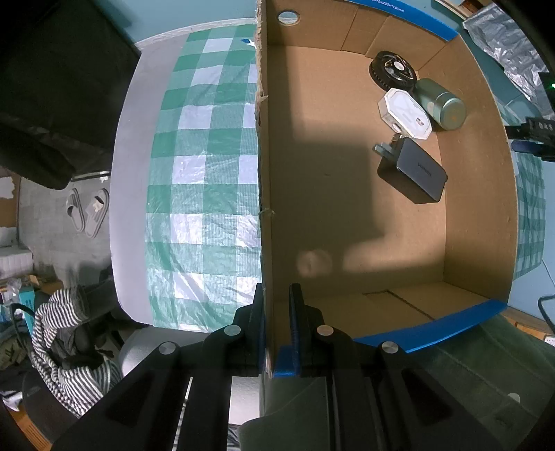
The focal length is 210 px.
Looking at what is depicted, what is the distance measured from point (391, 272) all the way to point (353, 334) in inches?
4.08

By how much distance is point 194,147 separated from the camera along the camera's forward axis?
194mm

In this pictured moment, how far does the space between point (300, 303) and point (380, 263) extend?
0.470ft

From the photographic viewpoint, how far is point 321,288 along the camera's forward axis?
20.3 centimetres

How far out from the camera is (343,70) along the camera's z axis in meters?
0.189

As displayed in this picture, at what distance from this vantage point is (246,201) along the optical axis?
0.653 feet

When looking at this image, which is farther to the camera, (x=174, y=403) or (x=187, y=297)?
(x=187, y=297)

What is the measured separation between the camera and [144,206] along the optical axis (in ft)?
0.640

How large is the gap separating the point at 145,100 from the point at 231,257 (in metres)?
0.221

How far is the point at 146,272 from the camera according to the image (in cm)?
19.9

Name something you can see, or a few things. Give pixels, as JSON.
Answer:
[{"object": "cardboard box", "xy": [264, 194]}]

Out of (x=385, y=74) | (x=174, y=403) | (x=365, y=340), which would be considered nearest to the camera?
(x=174, y=403)

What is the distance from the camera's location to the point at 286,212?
198mm

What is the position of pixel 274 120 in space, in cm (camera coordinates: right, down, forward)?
(-0.1, -11.3, 19.2)

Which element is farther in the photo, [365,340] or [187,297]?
[187,297]

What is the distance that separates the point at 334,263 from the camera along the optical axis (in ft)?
0.663

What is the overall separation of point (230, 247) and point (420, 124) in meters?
0.247

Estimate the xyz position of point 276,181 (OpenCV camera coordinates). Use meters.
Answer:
(0.001, -0.049, 0.196)
